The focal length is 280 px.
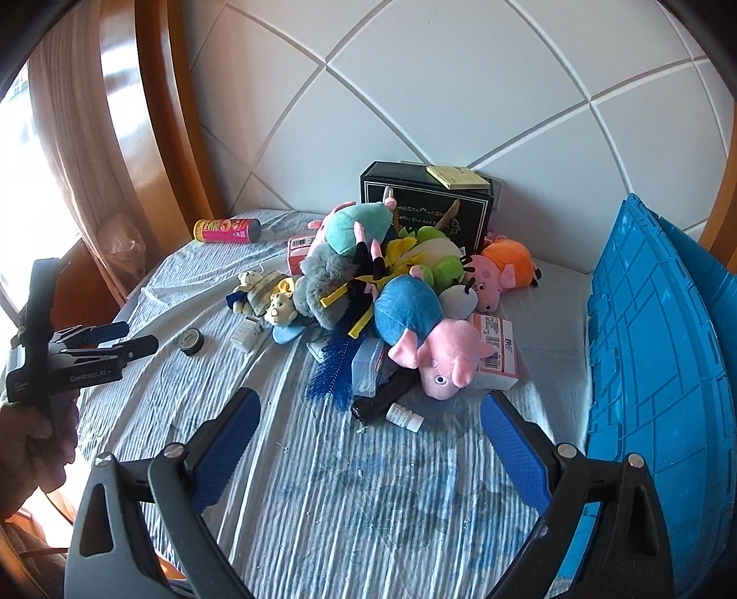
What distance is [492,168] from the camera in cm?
54.4

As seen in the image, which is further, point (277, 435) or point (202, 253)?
point (202, 253)

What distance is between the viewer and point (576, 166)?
1.457 ft

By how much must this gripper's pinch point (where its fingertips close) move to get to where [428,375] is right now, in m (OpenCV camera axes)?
(0.082, 0.050, 0.253)

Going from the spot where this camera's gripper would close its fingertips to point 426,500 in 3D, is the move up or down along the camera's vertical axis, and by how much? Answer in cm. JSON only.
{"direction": "down", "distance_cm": 21.6}

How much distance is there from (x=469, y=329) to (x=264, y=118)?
2.461 feet

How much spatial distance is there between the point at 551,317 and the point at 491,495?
0.382 m

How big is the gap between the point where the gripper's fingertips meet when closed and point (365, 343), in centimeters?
28.9

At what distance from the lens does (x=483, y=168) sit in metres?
0.553

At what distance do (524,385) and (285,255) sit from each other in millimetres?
573

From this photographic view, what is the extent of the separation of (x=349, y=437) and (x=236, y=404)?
32.2 cm

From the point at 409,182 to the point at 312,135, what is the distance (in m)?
0.318

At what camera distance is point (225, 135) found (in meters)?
0.683

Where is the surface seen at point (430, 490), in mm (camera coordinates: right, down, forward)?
(85, 242, 326)

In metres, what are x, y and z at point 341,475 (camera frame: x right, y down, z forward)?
(-0.037, 0.225, 0.346)

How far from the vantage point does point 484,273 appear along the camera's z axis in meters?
0.509

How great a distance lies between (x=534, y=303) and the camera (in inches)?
21.12

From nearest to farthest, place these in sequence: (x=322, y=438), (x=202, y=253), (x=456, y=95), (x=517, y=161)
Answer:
(x=322, y=438) < (x=456, y=95) < (x=517, y=161) < (x=202, y=253)

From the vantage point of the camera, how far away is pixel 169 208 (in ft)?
2.597

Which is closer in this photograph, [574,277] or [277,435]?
[277,435]

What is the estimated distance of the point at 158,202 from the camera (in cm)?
78.7

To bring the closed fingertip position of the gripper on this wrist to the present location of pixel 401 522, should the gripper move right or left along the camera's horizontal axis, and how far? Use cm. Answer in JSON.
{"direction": "right", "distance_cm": 4.3}

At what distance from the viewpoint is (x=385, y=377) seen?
1.462 ft

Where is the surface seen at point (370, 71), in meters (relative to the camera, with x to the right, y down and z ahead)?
(0.006, -0.538, 0.461)

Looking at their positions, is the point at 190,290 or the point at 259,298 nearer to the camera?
the point at 259,298

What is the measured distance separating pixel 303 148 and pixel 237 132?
0.240 m

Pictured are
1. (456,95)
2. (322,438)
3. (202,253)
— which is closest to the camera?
(322,438)
